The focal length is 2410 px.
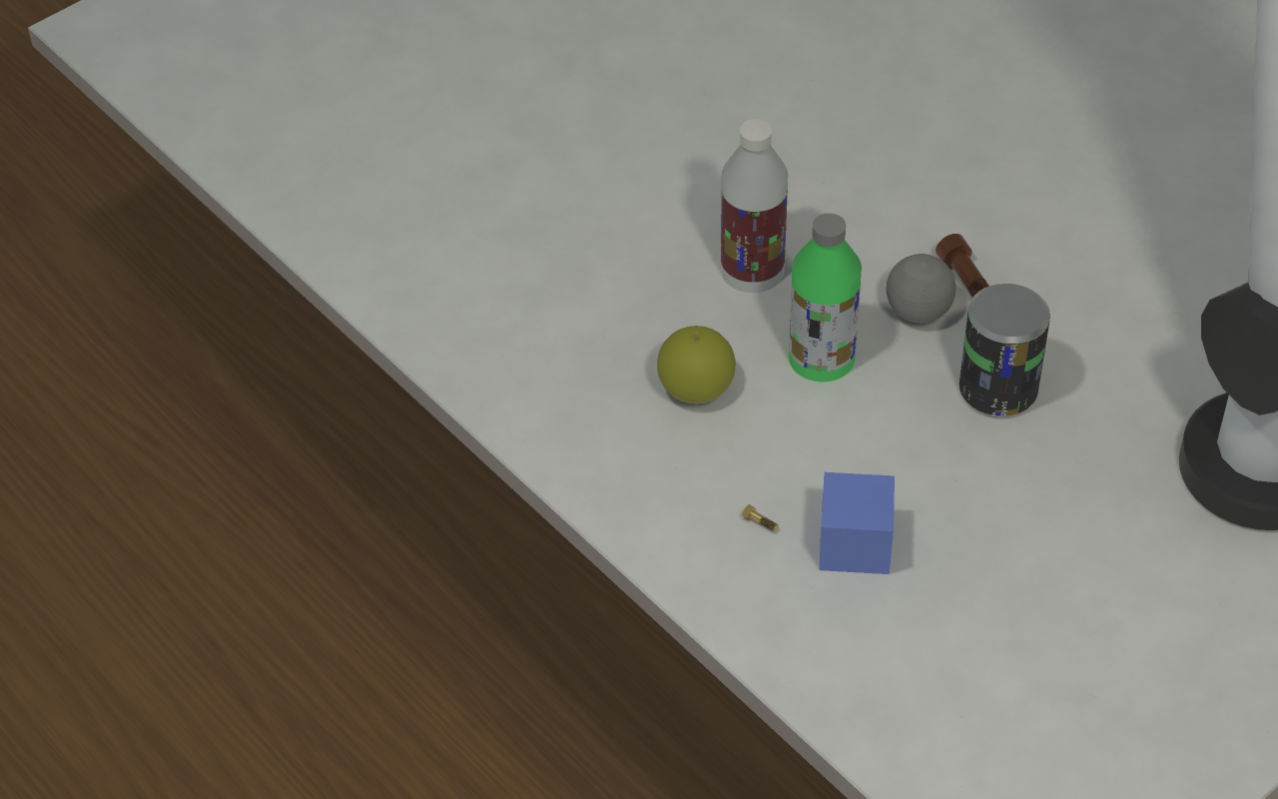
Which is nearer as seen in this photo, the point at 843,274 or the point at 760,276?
the point at 843,274

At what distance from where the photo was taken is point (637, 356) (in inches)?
90.63

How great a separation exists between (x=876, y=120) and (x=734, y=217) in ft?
0.987

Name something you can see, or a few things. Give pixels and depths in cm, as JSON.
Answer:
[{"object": "bottle", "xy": [754, 212], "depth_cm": 227.0}, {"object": "bolt", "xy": [759, 517], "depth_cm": 215.9}]

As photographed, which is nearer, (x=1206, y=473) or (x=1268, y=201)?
(x=1268, y=201)

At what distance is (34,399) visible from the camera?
10.277ft

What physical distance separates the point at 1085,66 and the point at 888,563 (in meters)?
0.717

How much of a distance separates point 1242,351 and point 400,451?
51.91 inches

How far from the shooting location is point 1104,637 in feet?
6.818

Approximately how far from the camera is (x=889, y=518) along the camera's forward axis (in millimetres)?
2089

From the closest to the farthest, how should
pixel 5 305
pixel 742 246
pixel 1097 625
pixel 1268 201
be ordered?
pixel 1268 201 < pixel 1097 625 < pixel 742 246 < pixel 5 305

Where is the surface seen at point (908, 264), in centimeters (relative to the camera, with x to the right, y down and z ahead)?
(25.6, -12.9, 228.7)

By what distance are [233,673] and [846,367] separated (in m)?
0.953

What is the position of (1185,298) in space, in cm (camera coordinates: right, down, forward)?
(53.1, -9.8, 233.8)

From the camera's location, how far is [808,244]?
218.7 centimetres

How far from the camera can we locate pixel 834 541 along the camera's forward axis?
2098mm

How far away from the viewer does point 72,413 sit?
3.115m

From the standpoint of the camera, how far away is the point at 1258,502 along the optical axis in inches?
83.75
